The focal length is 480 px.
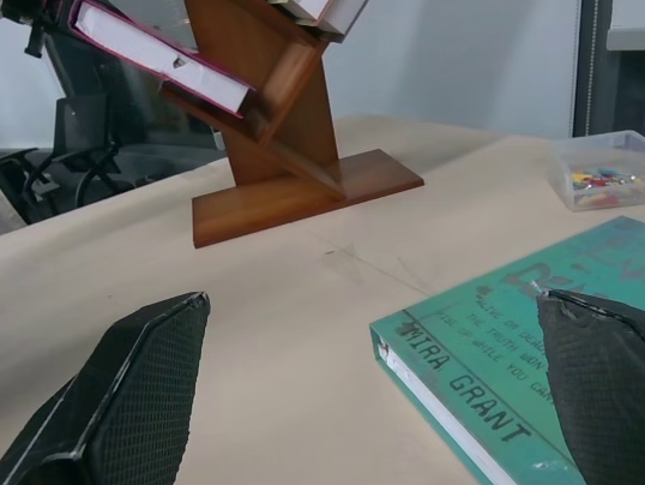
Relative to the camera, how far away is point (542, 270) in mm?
348

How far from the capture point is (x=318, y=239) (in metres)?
0.53

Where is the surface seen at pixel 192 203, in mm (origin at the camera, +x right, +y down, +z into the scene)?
(-189, -57, 694)

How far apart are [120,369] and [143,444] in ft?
0.04

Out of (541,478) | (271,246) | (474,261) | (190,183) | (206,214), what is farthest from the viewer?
(190,183)

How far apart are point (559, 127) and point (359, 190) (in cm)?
44.9

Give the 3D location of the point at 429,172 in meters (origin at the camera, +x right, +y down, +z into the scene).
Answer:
(0.146, -0.094, 0.638)

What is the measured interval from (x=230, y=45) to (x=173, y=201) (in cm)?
28.1

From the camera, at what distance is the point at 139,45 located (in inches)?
17.46

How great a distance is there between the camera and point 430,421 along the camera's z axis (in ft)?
0.92

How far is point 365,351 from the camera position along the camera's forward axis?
0.35 meters

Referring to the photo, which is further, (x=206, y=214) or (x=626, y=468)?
(x=206, y=214)

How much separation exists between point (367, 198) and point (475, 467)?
1.270 feet

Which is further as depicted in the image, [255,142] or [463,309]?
[255,142]

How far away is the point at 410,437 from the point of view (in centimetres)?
27.6

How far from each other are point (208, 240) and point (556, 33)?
2.191ft

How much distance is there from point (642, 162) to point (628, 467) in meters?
0.54

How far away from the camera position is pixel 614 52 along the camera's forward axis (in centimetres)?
75.8

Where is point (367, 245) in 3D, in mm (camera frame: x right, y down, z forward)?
(47, 3, 490)

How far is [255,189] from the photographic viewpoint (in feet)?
2.28

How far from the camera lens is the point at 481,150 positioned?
2.261 feet

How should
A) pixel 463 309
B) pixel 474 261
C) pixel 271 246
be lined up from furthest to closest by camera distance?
pixel 271 246 > pixel 474 261 > pixel 463 309

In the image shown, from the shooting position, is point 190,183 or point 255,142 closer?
point 255,142
